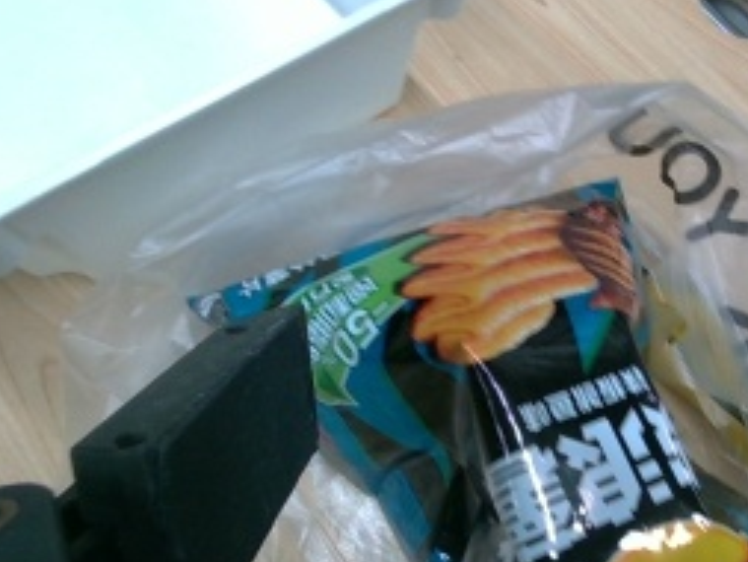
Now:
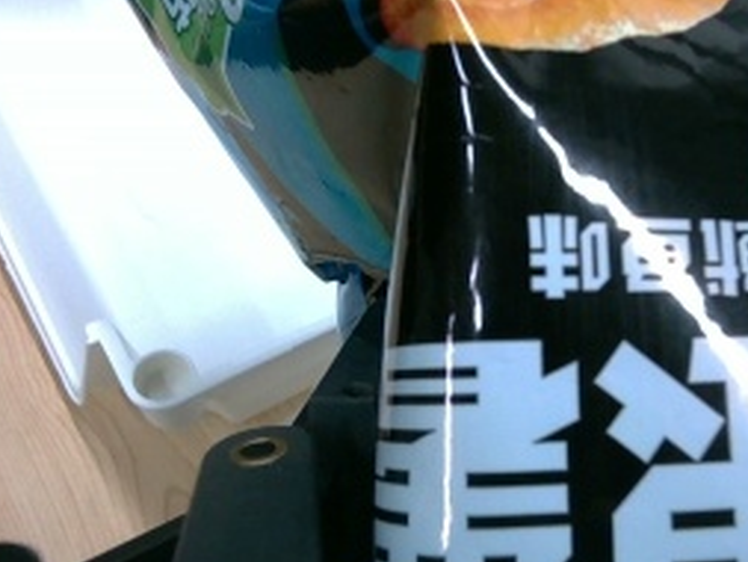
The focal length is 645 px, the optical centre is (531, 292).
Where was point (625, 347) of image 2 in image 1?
moved
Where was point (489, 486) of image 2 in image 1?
moved
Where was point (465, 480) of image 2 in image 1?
moved
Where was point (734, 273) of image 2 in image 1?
moved
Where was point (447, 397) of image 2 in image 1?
moved
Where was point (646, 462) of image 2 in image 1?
moved
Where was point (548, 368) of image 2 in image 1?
moved
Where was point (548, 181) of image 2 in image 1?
moved
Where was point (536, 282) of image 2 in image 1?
moved
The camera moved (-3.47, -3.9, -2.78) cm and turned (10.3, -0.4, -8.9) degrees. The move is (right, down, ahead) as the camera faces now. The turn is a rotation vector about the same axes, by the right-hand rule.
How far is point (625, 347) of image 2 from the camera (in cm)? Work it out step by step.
Match in image 1: it moved, so can't triangulate
Depth by eye: about 6.0 cm
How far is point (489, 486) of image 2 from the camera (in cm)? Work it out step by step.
Match in image 1: it moved, so can't triangulate
Depth by eye: about 5.8 cm
